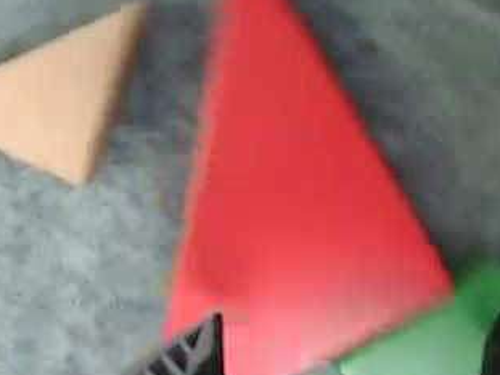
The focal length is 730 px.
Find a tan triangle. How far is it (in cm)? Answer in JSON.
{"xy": [40, 107], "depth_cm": 12.8}
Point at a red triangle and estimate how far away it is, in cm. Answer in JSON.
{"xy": [306, 245], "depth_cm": 13.1}
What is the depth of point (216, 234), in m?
0.133
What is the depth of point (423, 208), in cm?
13.5
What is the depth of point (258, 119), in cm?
12.7
